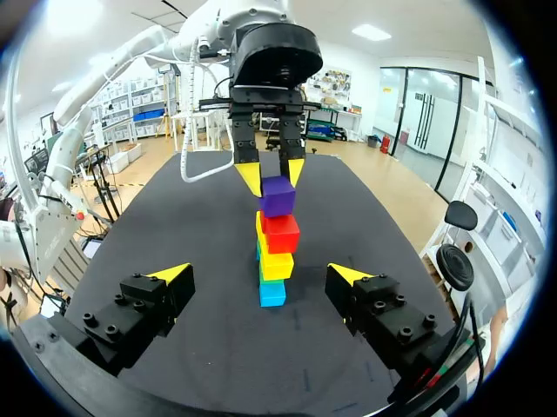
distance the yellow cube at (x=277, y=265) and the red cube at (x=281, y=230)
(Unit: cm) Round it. 4 centimetres
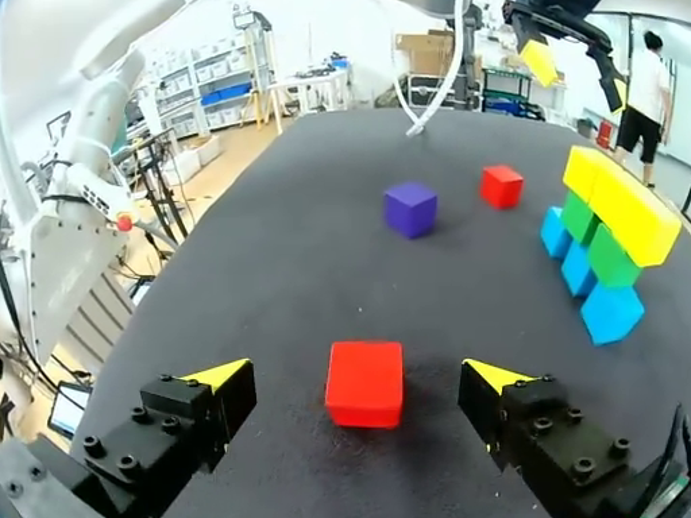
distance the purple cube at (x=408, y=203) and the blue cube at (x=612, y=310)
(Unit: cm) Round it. 16 centimetres
